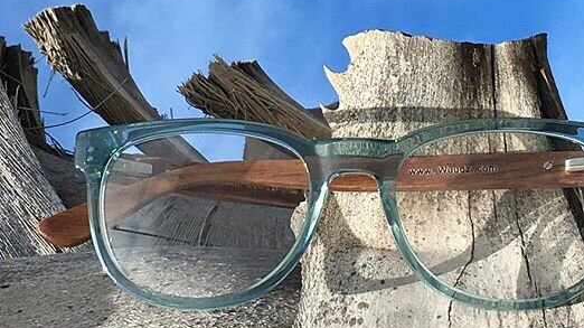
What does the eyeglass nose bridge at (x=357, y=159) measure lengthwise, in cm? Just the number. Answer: 2.3
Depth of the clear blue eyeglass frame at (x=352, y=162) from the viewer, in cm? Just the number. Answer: 34.8
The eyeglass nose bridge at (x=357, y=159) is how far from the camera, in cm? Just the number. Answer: 34.8
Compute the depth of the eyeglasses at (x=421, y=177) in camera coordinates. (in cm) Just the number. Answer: 34.6
